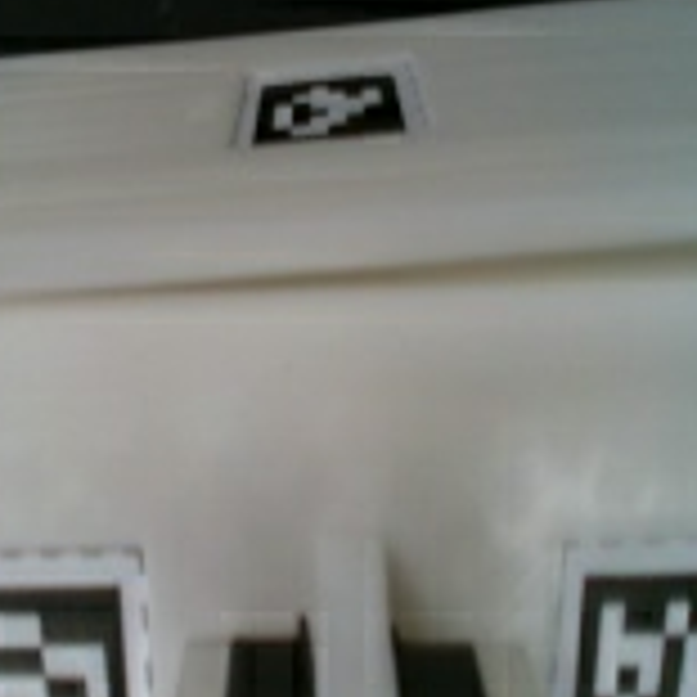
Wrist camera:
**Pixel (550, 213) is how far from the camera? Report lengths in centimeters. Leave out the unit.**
7.9

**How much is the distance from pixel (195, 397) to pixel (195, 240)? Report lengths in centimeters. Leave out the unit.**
1.0

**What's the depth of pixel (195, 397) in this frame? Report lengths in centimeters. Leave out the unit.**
8.0

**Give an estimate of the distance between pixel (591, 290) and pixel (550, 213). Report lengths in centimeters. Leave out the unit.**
0.6

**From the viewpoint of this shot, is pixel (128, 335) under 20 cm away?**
Yes.

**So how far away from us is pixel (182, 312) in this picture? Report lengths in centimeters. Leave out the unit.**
7.7

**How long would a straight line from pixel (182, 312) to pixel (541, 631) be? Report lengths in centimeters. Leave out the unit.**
4.5

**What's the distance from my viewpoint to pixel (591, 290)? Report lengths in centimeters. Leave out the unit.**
7.8

